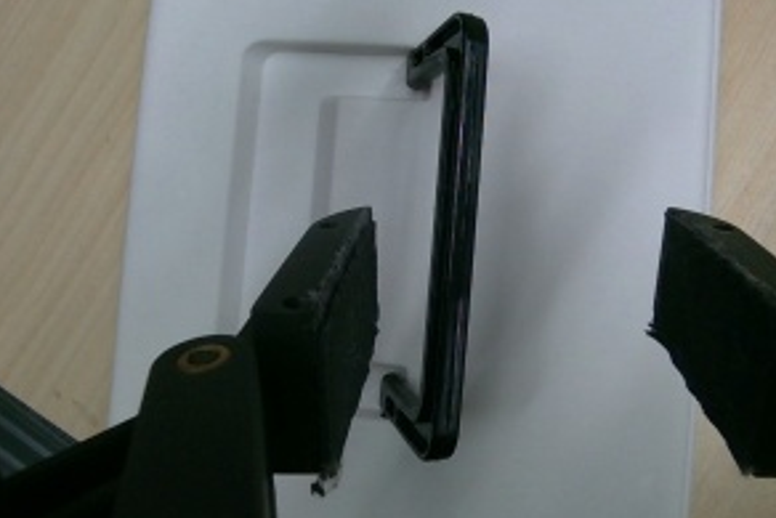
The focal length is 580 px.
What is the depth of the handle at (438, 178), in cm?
14.0
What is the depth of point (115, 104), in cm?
20.6
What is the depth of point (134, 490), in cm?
5.1
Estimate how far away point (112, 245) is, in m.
0.204
